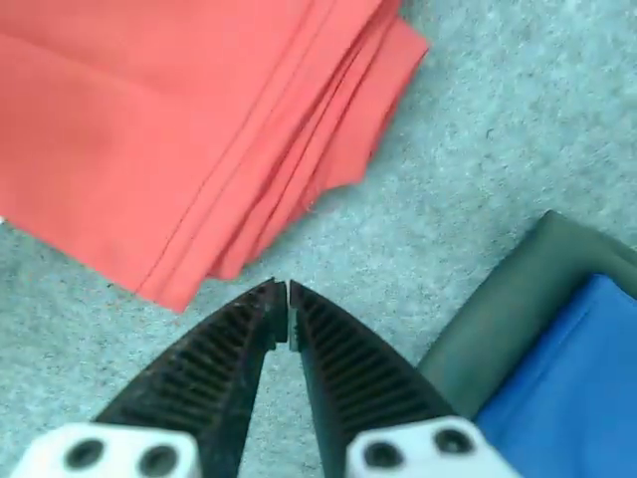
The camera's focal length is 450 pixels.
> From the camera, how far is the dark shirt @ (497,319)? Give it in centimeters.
19.2 centimetres
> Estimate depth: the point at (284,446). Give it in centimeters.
23.4 centimetres
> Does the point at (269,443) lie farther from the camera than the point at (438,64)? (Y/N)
Y
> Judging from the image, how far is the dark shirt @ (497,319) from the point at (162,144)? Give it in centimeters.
15.0 centimetres
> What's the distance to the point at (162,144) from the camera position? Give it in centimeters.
15.6 centimetres
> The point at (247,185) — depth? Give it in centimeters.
15.0 centimetres
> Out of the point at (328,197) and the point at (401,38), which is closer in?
The point at (401,38)
